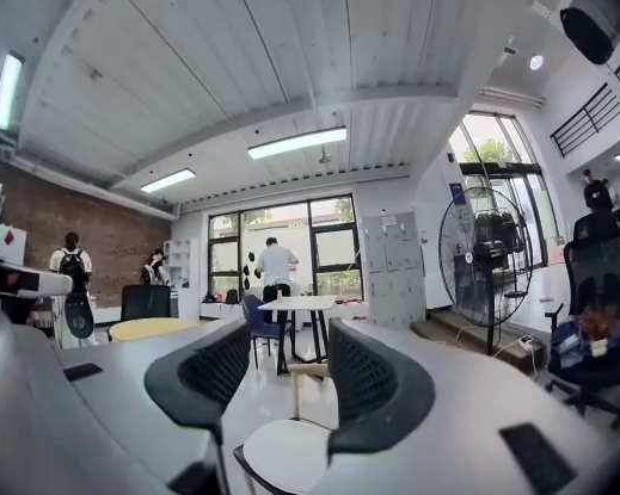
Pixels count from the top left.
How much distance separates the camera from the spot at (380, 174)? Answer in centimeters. 376.8cm
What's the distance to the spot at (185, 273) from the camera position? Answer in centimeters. 399.8cm
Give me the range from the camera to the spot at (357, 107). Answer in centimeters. 204.1cm
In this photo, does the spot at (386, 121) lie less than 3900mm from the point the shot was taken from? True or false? true
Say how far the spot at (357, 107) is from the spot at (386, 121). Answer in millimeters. 607mm
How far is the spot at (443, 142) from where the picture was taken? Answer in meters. 2.443m
